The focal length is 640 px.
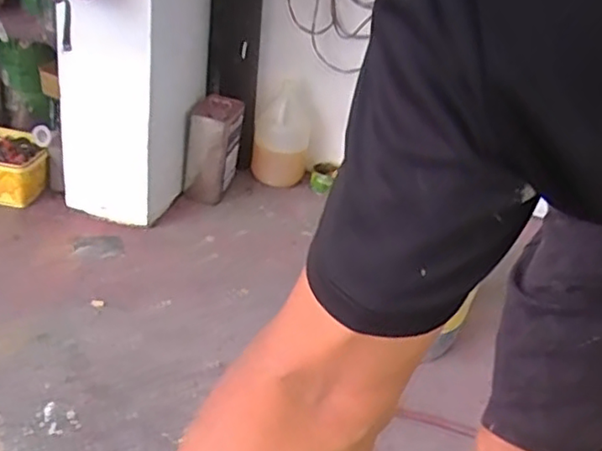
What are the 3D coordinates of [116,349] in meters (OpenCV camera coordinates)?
(-0.361, 0.244, 1.249)

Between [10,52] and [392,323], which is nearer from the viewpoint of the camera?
[392,323]

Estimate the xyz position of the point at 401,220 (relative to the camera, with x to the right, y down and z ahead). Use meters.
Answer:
(0.039, -0.002, 0.245)

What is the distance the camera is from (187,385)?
118.6cm

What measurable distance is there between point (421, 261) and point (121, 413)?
0.991 metres

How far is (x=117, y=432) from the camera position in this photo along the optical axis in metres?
1.078

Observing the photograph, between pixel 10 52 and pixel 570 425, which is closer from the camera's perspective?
pixel 570 425

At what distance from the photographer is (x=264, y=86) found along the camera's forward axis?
1.851 metres

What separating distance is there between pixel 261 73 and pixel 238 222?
471 mm

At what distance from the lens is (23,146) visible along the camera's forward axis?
170.1cm

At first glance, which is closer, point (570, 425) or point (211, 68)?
point (570, 425)

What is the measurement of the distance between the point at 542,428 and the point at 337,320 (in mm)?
329

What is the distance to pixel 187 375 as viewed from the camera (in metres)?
1.208

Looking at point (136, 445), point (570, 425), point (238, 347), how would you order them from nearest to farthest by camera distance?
point (570, 425)
point (136, 445)
point (238, 347)

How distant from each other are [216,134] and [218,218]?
0.730ft

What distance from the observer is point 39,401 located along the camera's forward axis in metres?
1.120

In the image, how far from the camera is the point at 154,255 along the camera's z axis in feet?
5.002

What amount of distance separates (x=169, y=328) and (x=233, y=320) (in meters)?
0.136

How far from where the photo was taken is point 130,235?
62.13 inches

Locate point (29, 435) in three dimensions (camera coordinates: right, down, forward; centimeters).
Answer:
(-44.8, 34.7, 105.6)

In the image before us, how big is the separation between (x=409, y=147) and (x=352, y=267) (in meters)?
0.056

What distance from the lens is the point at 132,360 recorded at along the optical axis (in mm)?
1232

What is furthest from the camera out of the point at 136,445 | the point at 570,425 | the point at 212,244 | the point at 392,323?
the point at 212,244
